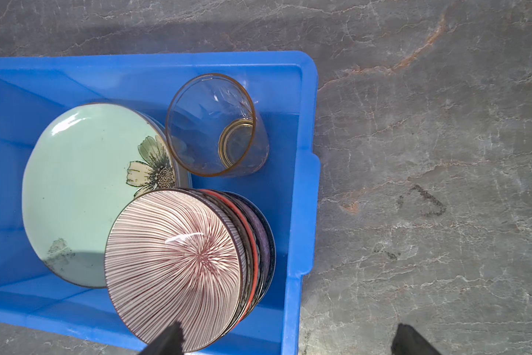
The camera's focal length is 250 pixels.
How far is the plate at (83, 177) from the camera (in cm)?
28.8
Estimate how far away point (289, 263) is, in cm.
19.3
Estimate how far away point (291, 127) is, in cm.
29.4
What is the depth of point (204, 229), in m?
0.220
